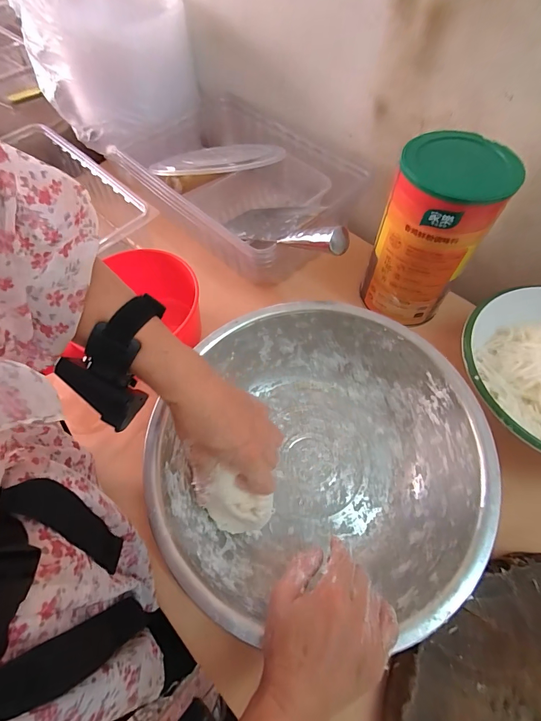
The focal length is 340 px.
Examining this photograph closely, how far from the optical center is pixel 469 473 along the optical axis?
1.146 ft

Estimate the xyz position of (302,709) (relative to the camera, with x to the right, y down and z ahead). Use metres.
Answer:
(0.021, 0.227, 0.222)

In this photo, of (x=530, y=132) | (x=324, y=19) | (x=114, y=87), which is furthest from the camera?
(x=114, y=87)

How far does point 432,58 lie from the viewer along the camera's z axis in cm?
42.5

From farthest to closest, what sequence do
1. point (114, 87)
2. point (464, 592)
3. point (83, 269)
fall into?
point (114, 87), point (464, 592), point (83, 269)

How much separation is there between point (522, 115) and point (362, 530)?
20.73 inches

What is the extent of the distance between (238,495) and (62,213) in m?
0.273

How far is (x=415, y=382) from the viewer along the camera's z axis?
0.419m

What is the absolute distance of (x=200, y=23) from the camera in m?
0.600

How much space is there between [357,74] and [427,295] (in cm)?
34.1

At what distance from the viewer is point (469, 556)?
11.67 inches

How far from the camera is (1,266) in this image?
0.644 feet

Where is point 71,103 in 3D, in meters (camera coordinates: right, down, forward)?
(-0.343, -0.443, 0.590)

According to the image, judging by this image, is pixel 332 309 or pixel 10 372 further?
pixel 332 309

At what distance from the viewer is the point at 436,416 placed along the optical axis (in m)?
0.399

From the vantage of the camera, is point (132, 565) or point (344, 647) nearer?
point (344, 647)

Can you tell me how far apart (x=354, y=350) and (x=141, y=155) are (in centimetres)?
55.6

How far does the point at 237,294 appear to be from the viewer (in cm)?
58.5

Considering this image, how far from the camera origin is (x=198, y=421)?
27.8 centimetres

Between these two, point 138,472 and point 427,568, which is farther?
point 138,472

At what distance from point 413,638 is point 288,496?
18.3 cm

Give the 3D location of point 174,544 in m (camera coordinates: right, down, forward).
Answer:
(-0.088, 0.168, 0.312)

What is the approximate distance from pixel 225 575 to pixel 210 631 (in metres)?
0.079
